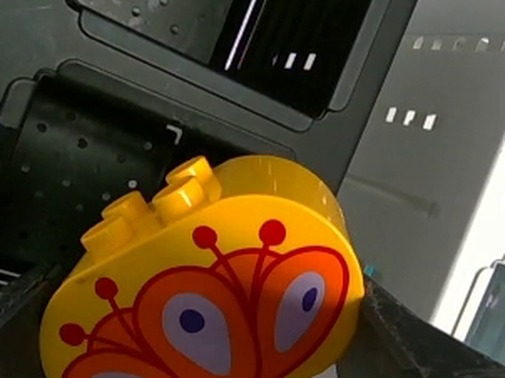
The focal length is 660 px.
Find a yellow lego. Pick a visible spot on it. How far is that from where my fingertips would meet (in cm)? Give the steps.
Where the fingertips would meet: at (199, 280), depth ≈ 14.9 cm
Yellow lego: at (211, 296), depth ≈ 12.6 cm
Forward = object depth - fingertip depth = 12.6 - 14.9 = -2.3 cm
Right of the fingertips ≈ 0.3 cm
Down from the fingertips ≈ 0.0 cm
Straight-line distance = √(forward² + right² + down²) = √((-2.3)² + 0.3² + 0.0²) = 2.3 cm
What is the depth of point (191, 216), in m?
0.119
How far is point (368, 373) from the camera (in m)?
0.111
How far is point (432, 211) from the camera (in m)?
0.234
